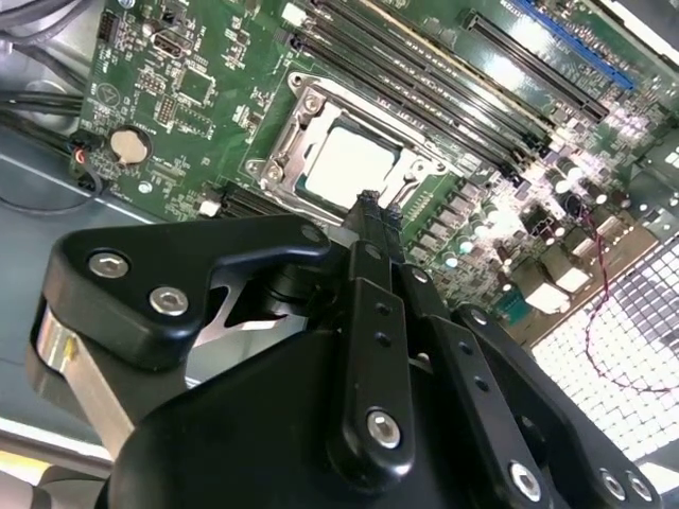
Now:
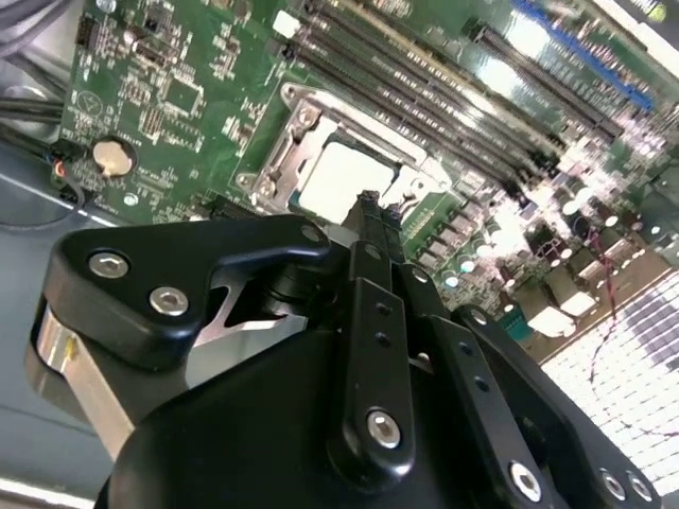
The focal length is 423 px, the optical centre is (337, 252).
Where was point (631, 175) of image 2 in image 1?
[619, 155]
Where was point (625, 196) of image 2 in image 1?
[614, 176]
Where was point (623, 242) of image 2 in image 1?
[613, 219]
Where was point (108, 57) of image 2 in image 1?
[127, 50]
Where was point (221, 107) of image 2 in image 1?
[232, 96]
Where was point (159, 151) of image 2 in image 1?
[173, 139]
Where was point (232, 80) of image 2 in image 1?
[243, 69]
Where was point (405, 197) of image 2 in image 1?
[406, 180]
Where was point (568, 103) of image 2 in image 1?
[556, 86]
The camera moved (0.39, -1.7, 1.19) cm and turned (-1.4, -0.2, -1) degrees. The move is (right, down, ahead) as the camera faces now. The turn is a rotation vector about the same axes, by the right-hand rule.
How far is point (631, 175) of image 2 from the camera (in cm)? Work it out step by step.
In image 1: (619, 155)
Lens distortion: small
Corrected for the turn = (619, 155) rotated by (1.4, 0.2, 1) degrees = (625, 149)
Disparity in y = 149 − 175 = -26 px
Pixels from centre = 149 − 252 = -103 px
Depth = (focal length × move down − pixels from centre × move ahead) / disparity = (423 × (-1.7) − (-103) × 1.19) / (-26) = (-719.1 − (-122.57)) / (-26) = -596.53 / (-26) = 22.9 cm
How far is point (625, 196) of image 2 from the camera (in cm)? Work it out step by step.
In image 1: (614, 176)
Lens distortion: small
Corrected for the turn = (614, 176) rotated by (1.4, 0.2, 1) degrees = (619, 170)
Disparity in y = 170 − 196 = -26 px
Pixels from centre = 170 − 252 = -82 px
Depth = (focal length × move down − pixels from centre × move ahead) / disparity = (423 × (-1.7) − (-82) × 1.19) / (-26) = (-719.1 − (-97.58)) / (-26) = -621.52 / (-26) = 23.9 cm
